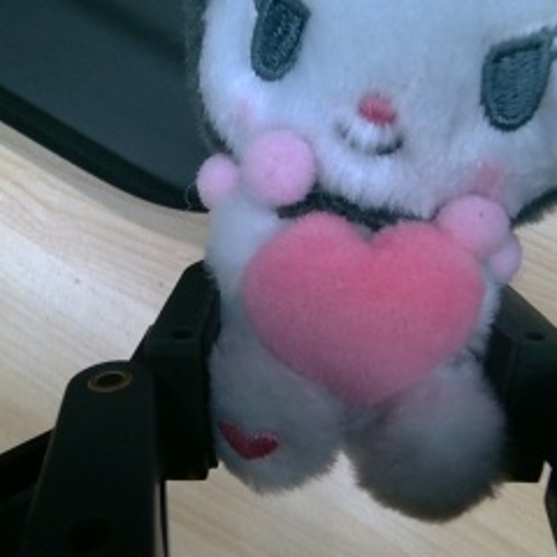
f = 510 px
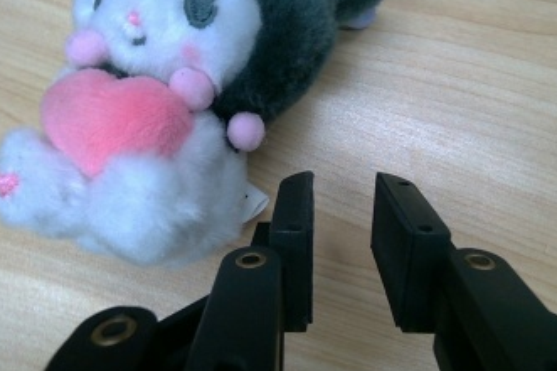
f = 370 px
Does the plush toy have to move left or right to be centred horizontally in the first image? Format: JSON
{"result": "left"}

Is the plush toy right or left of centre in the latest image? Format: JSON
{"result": "left"}

